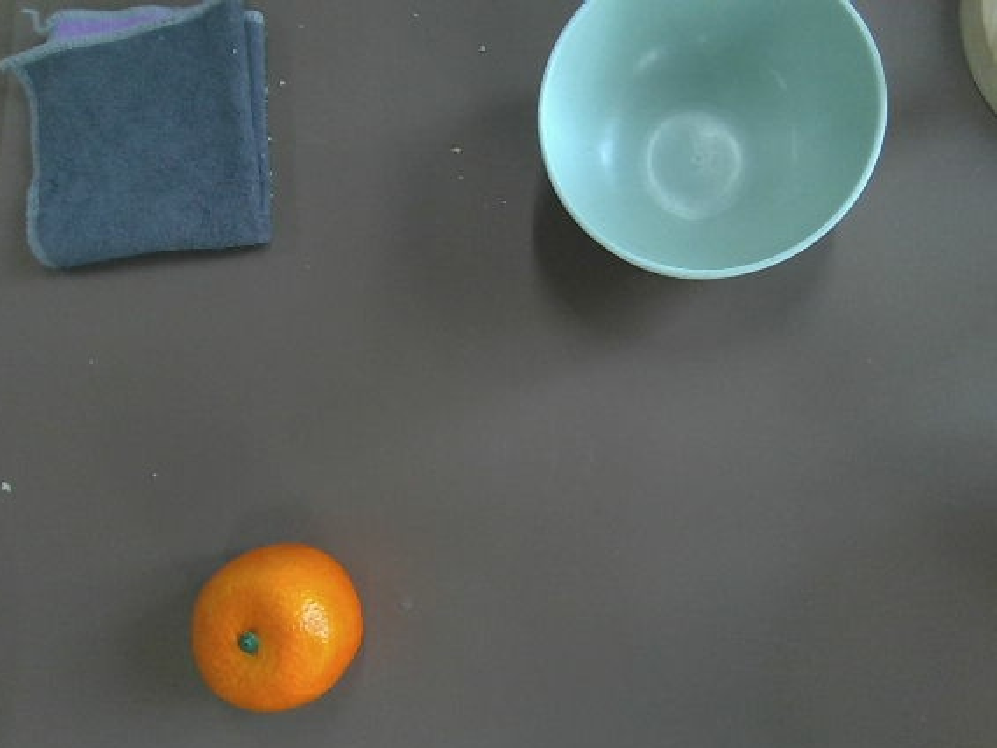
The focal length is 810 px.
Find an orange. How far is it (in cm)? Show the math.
Position in the image: (277, 624)
Edge pixels: (191, 649), (361, 607)
Size in the image = √((361 − 191)² + (649 − 607)²) = 175 px
True size ≈ 7.2 cm
Depth = focal length × true size ÷ size in the image = 810 × 7.2 ÷ 175 = 33.3 cm
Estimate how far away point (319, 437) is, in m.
0.394
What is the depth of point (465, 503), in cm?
38.2
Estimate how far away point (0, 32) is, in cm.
43.0
